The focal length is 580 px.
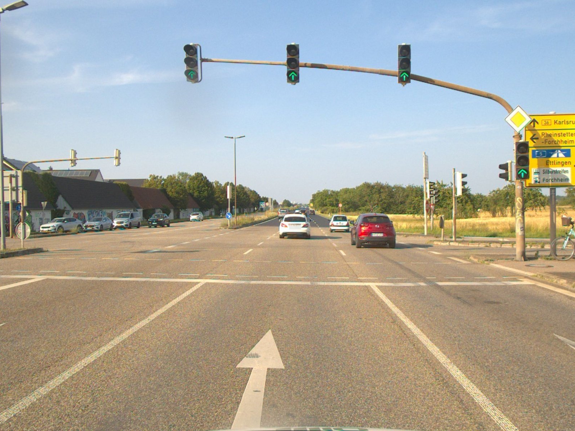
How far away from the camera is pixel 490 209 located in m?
74.8

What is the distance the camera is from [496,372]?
594 centimetres

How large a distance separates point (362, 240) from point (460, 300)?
47.5 feet

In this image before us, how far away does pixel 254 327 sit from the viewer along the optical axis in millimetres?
8125

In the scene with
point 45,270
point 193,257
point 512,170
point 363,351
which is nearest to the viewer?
point 363,351

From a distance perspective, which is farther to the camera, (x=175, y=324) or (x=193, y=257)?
(x=193, y=257)

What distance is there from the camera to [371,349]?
22.5 ft

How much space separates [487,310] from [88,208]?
251 feet

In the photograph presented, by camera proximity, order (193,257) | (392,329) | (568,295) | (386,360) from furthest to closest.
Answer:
(193,257) → (568,295) → (392,329) → (386,360)

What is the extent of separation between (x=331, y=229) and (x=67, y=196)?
43153 millimetres

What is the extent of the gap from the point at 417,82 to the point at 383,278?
267 inches

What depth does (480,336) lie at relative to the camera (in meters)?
7.78

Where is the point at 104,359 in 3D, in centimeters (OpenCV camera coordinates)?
(-196, 147, 624)

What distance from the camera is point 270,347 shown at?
6847mm

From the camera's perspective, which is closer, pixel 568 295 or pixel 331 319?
pixel 331 319

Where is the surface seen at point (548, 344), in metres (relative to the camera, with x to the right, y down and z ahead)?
(3.24, 1.53, 7.20)

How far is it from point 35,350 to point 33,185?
6804 cm

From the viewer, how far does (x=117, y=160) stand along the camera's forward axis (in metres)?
42.7

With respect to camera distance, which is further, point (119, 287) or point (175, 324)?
point (119, 287)

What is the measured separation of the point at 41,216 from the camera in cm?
6603

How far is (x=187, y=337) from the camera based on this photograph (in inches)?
294

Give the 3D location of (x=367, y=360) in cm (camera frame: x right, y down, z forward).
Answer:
(87, 149, 627)

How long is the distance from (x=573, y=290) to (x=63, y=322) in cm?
981
